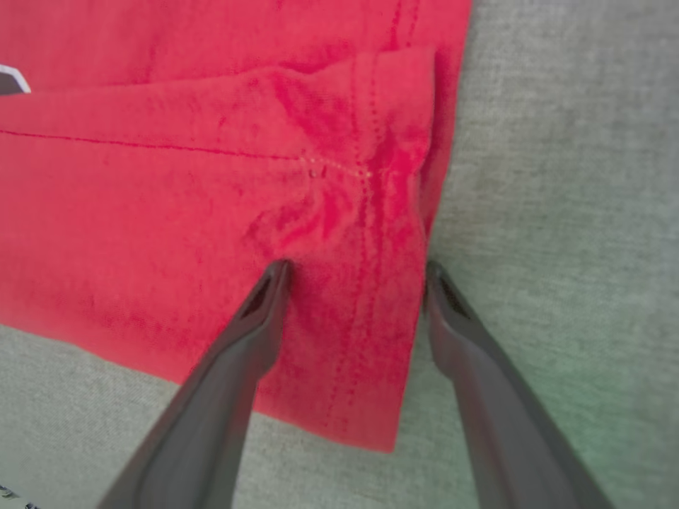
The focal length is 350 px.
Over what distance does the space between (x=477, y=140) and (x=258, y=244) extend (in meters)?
0.07

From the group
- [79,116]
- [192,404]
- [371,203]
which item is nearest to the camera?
[192,404]

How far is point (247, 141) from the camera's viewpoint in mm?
100

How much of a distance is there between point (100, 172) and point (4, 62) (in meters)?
0.07

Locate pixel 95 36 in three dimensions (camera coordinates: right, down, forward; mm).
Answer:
(-80, -72, 112)

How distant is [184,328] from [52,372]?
0.248 feet

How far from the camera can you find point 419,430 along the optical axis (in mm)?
99

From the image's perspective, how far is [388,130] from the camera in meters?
0.09

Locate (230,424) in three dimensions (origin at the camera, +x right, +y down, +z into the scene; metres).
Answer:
(-0.021, 0.033, 0.068)

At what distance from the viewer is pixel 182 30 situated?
10.2cm

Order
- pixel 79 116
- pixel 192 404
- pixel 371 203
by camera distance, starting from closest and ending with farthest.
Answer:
pixel 192 404
pixel 371 203
pixel 79 116

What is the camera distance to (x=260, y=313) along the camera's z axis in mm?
86

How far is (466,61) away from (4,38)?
167 mm

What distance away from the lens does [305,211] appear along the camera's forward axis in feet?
0.32

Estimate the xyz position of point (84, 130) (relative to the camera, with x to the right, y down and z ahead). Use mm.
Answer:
(-86, -42, 117)

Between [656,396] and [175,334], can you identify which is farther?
[175,334]

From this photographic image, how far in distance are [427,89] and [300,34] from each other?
0.04 meters

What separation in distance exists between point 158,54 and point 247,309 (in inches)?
3.33

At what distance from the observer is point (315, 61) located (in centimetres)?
9.2

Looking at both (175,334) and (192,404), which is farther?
(175,334)

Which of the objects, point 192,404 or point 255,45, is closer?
point 192,404

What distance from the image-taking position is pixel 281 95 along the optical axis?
0.305ft

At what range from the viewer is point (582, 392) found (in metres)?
0.09
